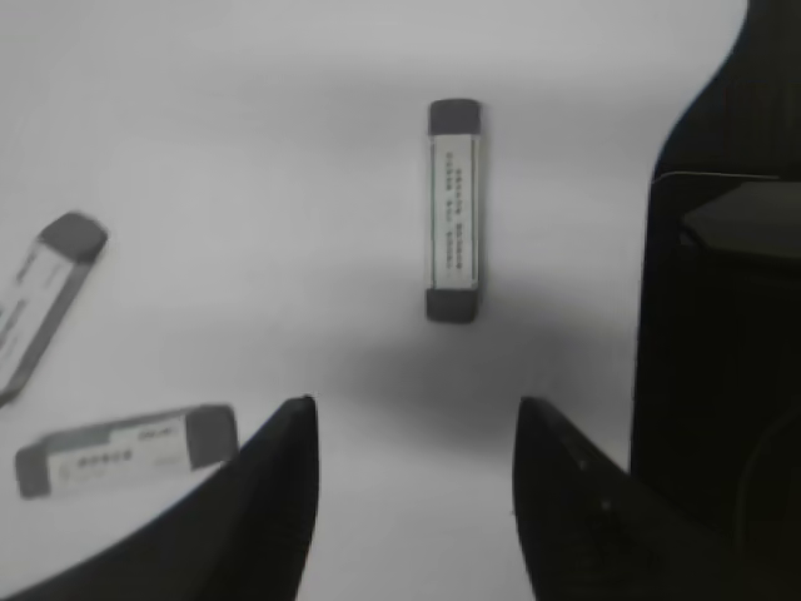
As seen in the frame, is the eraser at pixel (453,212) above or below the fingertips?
Above.

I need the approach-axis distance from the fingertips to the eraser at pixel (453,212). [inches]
3.0 in.

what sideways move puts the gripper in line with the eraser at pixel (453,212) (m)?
0.013 m to the right.

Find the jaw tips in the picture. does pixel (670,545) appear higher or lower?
Lower.

